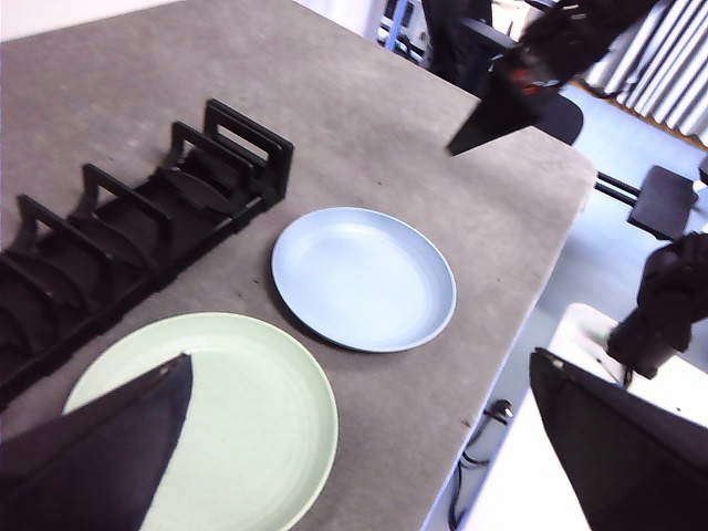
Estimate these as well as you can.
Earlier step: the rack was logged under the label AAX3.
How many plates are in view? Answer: There are two plates.
does the spot at pixel (292, 499) sit closer to the lens than the spot at pixel (35, 170) does Answer: Yes.
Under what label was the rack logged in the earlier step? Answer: The rack was logged under the label AAX3.
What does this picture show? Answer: A gripper camera looks down at a grey table holding a pale green plate, a light blue plate and a black slotted rack, with other dark equipment in the background.
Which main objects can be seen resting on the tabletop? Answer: Two plates and a black rack
